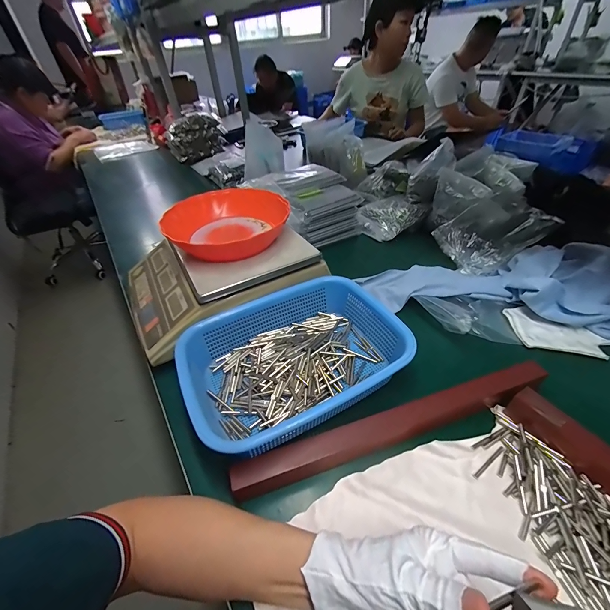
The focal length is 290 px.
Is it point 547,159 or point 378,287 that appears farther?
point 547,159

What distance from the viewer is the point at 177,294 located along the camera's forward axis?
46.6cm

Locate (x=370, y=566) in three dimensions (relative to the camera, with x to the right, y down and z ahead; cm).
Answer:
(4.5, 18.1, 20.3)

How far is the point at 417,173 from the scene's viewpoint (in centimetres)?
72.0

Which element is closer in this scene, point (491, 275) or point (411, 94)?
point (491, 275)

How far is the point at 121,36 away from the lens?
1.194 metres

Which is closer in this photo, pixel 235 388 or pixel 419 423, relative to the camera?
pixel 419 423

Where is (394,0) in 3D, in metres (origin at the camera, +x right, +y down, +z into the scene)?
(0.325, -1.105, 1.064)

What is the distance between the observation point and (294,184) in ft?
2.228

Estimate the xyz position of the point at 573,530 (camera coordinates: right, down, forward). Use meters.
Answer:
(0.250, 0.210, 0.273)

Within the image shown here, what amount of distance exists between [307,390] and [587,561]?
29.9 centimetres

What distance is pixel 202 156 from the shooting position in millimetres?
1282

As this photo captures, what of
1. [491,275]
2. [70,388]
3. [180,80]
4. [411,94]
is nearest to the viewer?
[491,275]

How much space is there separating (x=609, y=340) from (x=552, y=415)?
0.222m

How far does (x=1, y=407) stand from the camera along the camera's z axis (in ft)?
4.424

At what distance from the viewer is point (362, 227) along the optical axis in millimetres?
736

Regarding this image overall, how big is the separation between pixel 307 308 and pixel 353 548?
1.087ft

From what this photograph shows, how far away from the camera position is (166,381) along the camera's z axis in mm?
426

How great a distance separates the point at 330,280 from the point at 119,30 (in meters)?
1.481

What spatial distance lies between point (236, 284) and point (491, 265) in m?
0.491

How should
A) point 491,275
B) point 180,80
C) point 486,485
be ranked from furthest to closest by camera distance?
point 180,80
point 491,275
point 486,485

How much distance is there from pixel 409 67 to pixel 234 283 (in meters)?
1.397

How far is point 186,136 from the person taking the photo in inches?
47.29
